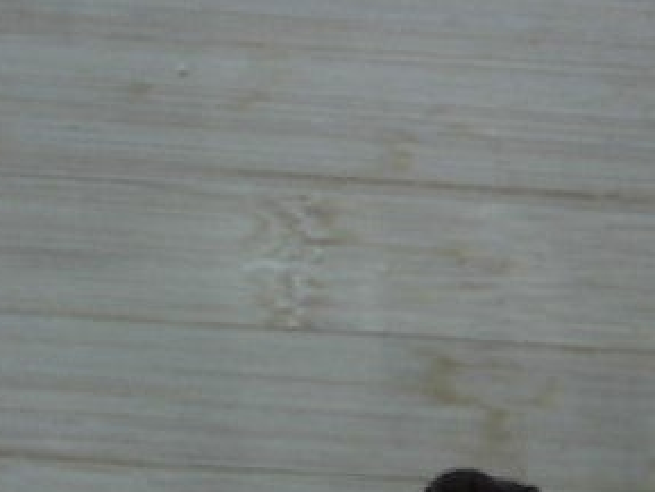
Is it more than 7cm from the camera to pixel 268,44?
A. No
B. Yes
B. Yes
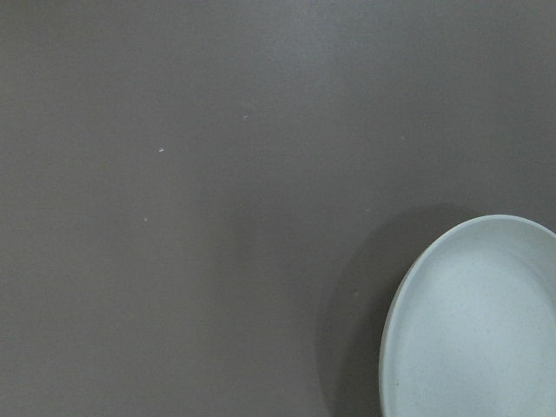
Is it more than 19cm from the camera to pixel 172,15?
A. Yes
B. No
A. Yes
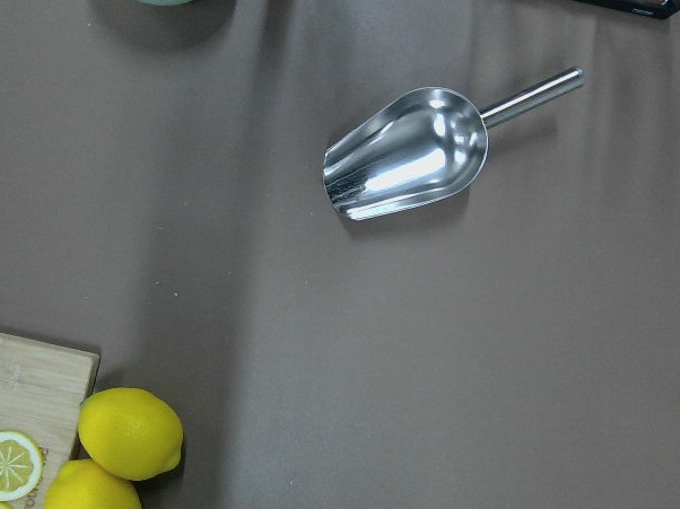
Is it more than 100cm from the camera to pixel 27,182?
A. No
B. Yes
A. No
